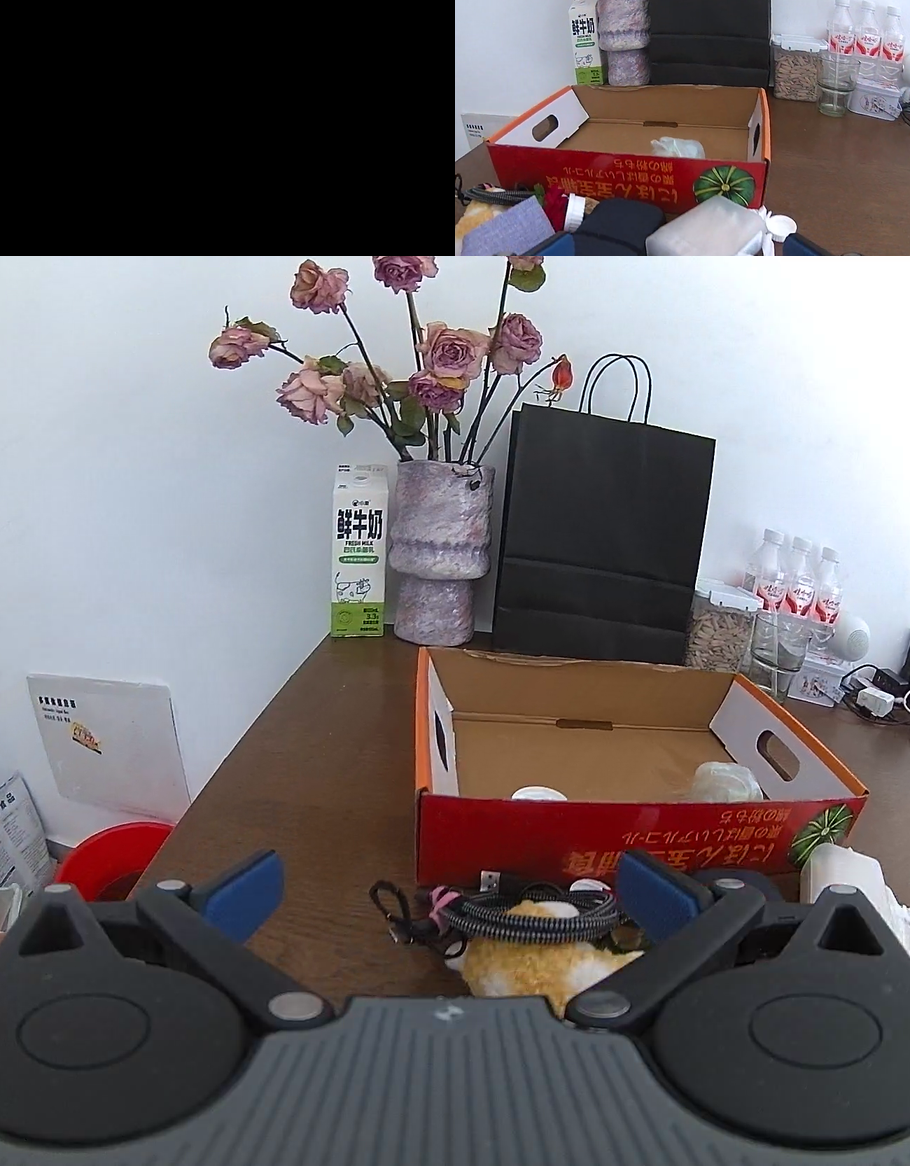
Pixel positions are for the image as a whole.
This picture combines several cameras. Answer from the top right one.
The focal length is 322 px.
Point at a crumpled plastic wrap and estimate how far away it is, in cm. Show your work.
Position in the image: (679, 147)
Edge pixels: (651, 145), (703, 149)
Apparent size = √((703 − 651)² + (149 − 145)²) = 52 px
Actual size ≈ 5.9 cm
Distance from the camera = focal length × actual size ÷ apparent size = 322 × 5.9 ÷ 52 = 36.5 cm
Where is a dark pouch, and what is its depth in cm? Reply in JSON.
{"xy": [610, 249], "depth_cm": 25.2}
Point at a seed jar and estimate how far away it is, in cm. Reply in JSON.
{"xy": [795, 72], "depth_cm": 60.4}
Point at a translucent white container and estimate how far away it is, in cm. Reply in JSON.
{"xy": [705, 246], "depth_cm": 23.5}
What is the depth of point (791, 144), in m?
0.467
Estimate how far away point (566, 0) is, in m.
0.793
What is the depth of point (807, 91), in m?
0.615
